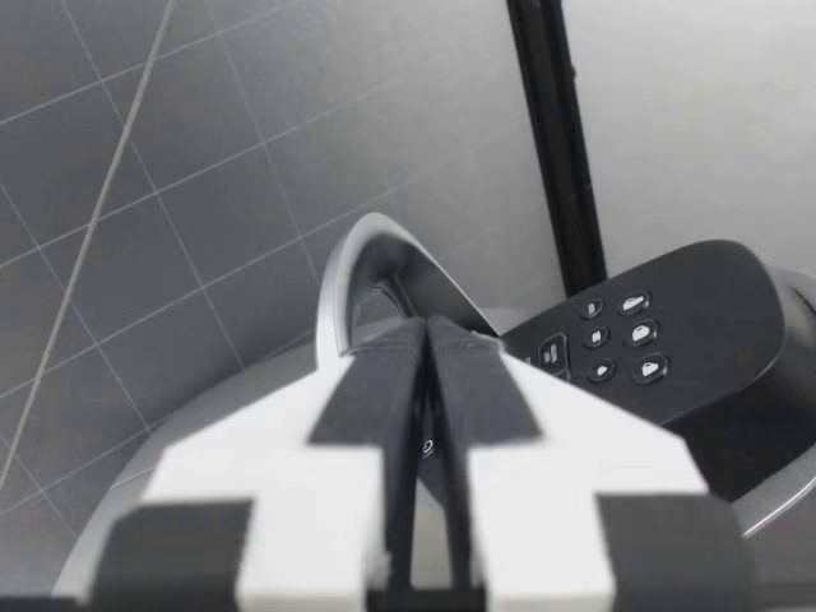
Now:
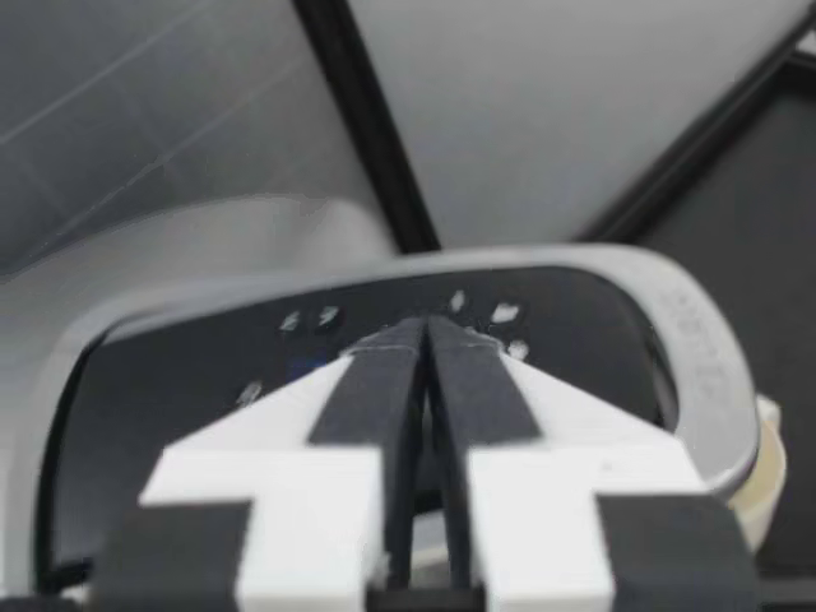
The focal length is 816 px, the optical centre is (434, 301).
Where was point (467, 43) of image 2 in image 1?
[672, 209]
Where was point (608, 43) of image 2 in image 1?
[794, 228]
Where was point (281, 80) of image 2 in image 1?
[511, 221]
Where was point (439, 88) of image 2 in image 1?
[643, 245]
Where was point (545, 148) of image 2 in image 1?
hidden
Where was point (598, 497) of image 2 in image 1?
on the gripper
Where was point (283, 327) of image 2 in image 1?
hidden
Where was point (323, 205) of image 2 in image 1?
hidden
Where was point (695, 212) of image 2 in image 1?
out of view
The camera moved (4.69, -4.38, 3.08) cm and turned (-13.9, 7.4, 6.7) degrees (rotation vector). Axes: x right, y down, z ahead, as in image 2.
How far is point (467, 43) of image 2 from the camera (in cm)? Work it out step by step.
Same point in image 1: (672, 209)
Lens distortion: small
Corrected for the turn = (672, 209) rotated by (13.9, -7.4, -6.7) degrees = (548, -18)
Shift in x = 548 − 467 = 81 px
Pixels from centre = 548 − 434 = 114 px
Depth = (focal length × move right − pixels from centre × move ahead) ÷ shift = (816 × 4.69 − 114 × 3.08) ÷ 81 = (3827.04 − 351.12) ÷ 81 = 3475.92 ÷ 81 = 42.9 cm
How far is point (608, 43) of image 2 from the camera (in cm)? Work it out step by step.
Same point in image 1: (794, 228)
Lens distortion: small
Corrected for the turn = (794, 228) rotated by (13.9, -7.4, -6.7) degrees = (668, -8)
Shift in x = 668 − 608 = 60 px
Pixels from centre = 668 − 434 = 234 px
Depth = (focal length × move right − pixels from centre × move ahead) ÷ shift = (816 × 4.69 − 234 × 3.08) ÷ 60 = (3827.04 − 720.72) ÷ 60 = 3106.32 ÷ 60 = 51.8 cm
